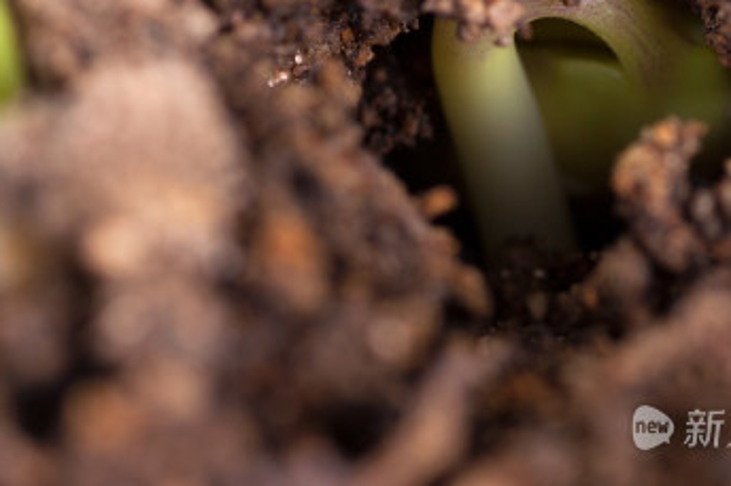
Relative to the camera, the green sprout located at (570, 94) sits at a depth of 8.7 centimeters.
